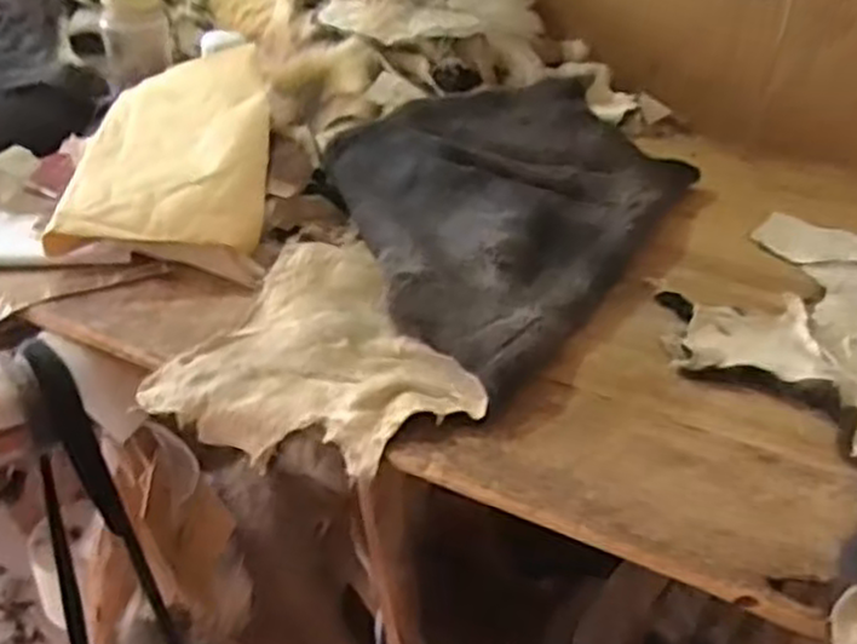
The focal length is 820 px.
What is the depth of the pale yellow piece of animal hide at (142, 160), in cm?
88.0
